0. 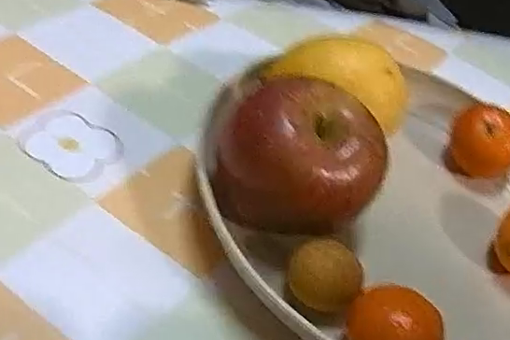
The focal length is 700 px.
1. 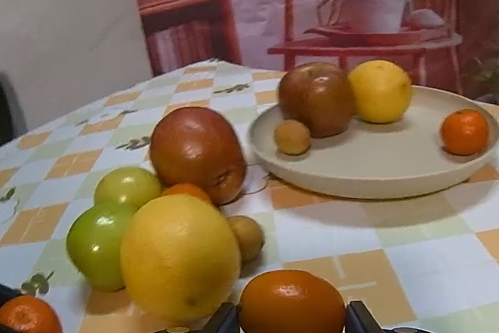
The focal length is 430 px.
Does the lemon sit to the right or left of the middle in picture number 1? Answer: right
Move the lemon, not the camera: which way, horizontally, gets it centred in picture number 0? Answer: left
